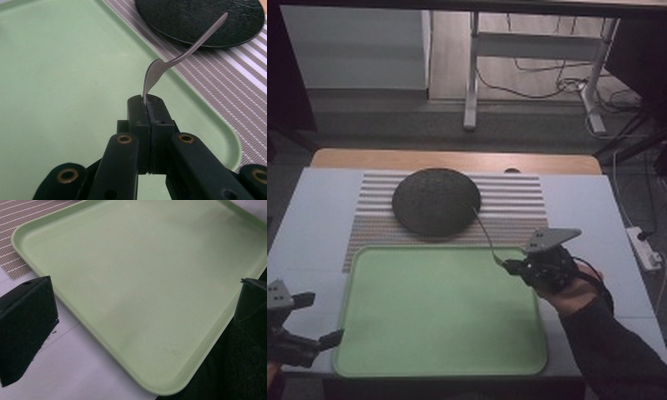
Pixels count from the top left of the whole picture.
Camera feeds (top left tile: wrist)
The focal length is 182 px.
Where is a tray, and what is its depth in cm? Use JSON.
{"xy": [34, 83], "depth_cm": 22.5}
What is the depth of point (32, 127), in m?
0.196
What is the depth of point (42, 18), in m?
0.286
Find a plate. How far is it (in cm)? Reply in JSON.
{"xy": [201, 16], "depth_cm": 29.8}
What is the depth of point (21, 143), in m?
0.187
